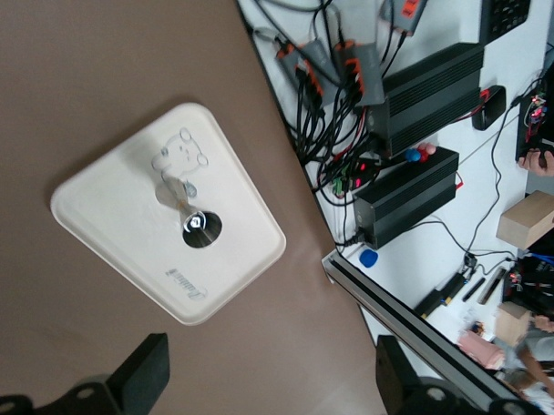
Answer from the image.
[INFO] small silver jigger position in the image: (199, 228)
[INFO] cream tray pixel: (109, 205)
